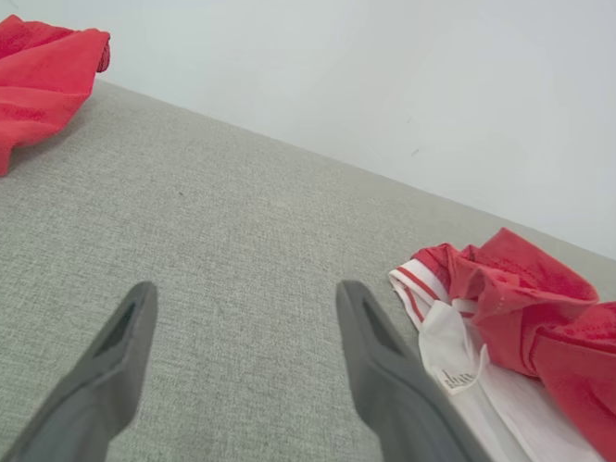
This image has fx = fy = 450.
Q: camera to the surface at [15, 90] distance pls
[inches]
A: 9.4 inches
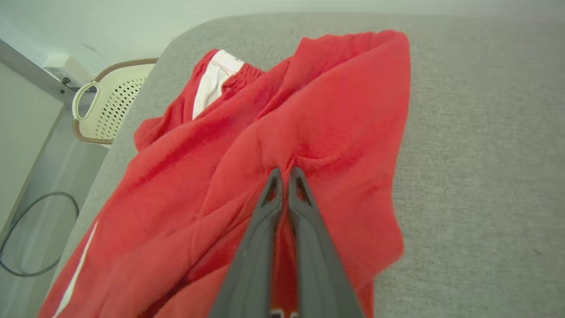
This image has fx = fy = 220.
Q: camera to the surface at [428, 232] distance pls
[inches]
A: 4.1 inches
